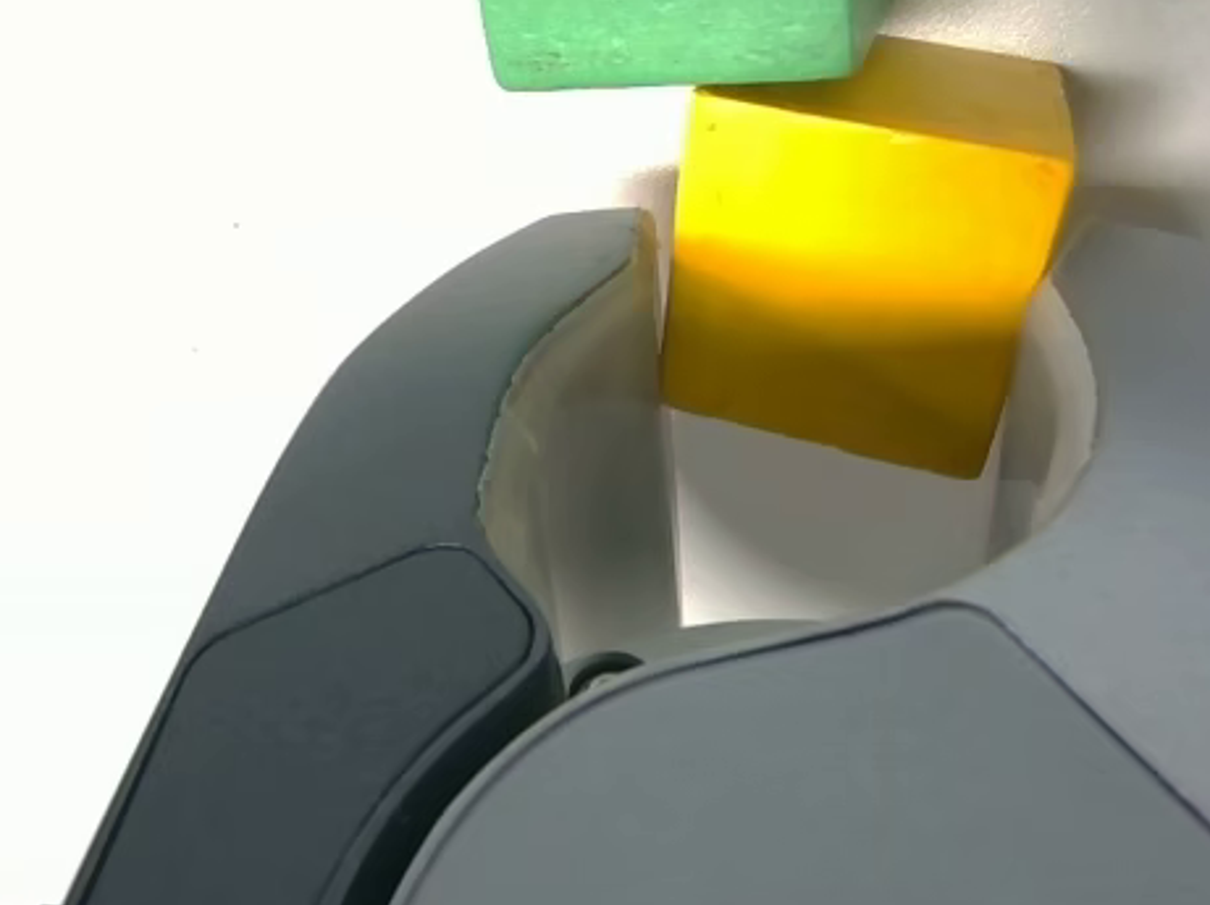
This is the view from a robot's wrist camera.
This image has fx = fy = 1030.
[request] What would you say the width of the yellow cube @ 867,219 is?
[reply] Roughly 0.04 m.
[request] Along the viewing direction, how far away is the yellow cube @ 867,219?
[reply] Roughly 0.10 m.
